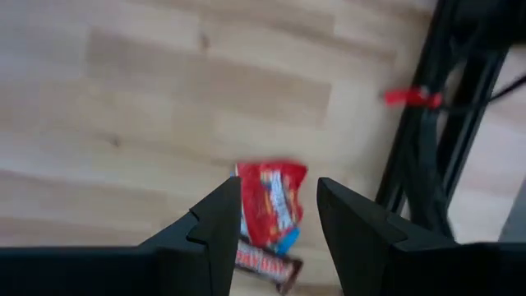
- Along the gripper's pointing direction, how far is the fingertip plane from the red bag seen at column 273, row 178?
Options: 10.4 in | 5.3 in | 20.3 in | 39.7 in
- 5.3 in
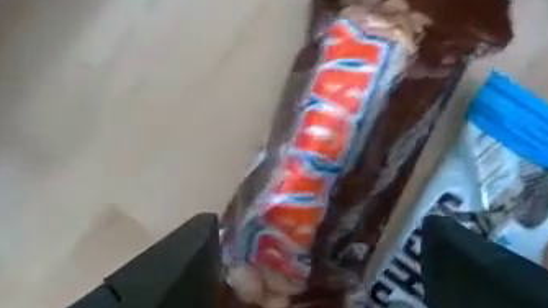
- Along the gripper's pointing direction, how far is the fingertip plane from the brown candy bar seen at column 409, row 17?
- 0.5 in
